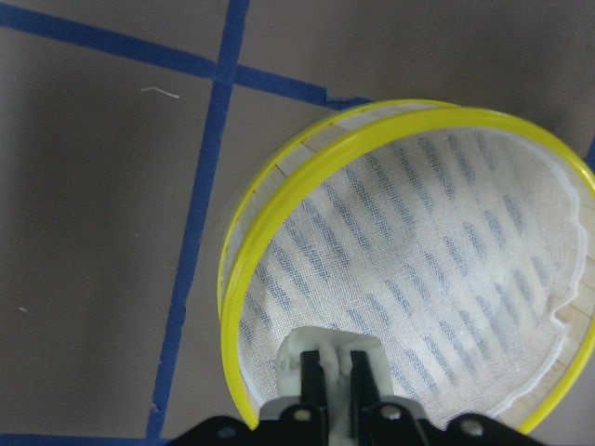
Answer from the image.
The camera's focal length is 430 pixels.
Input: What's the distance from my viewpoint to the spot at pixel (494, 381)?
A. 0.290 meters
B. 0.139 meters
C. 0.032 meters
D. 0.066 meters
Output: A. 0.290 meters
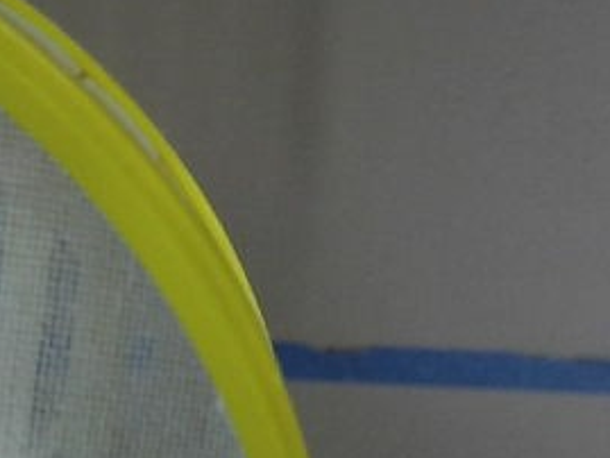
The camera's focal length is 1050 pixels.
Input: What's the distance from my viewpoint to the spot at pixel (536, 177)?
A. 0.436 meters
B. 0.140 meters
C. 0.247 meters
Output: C. 0.247 meters
